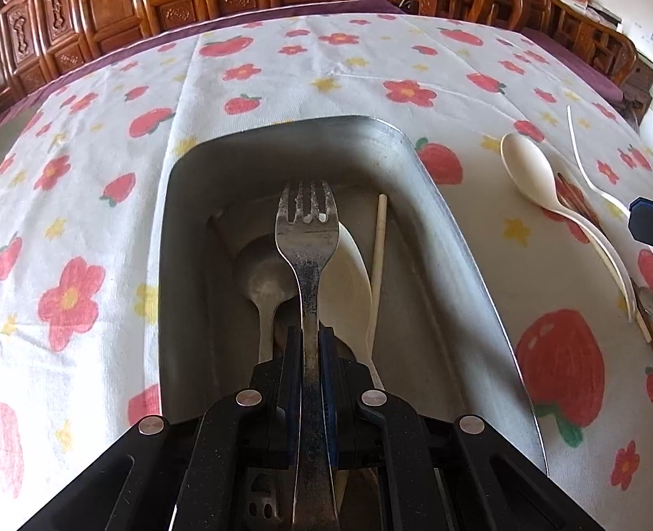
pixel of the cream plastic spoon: <349, 279>
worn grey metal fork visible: YES
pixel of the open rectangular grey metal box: <456, 238>
